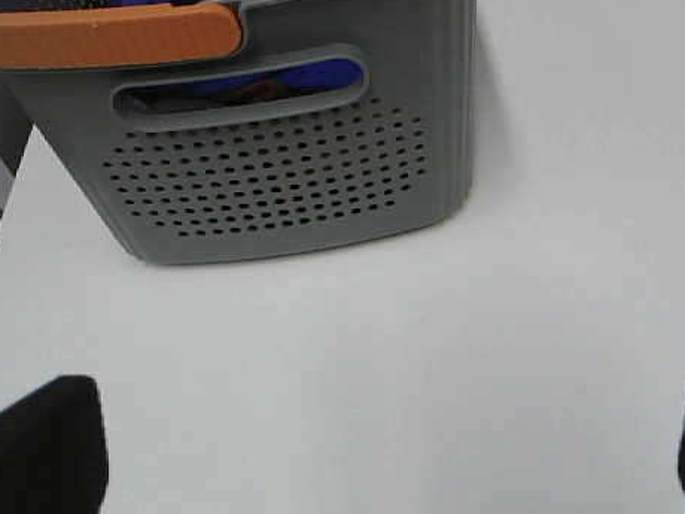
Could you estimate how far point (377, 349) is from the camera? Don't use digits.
Four hundred eighteen millimetres
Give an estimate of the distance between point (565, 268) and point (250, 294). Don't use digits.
One hundred ninety millimetres
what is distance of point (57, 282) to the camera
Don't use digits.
Four hundred eighty-three millimetres
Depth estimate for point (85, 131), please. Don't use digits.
Three hundred seventy-three millimetres
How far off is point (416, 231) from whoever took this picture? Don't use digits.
Four hundred sixty-four millimetres
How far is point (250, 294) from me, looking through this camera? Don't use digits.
Four hundred fifty-four millimetres
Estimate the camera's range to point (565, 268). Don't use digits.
Four hundred thirty-one millimetres
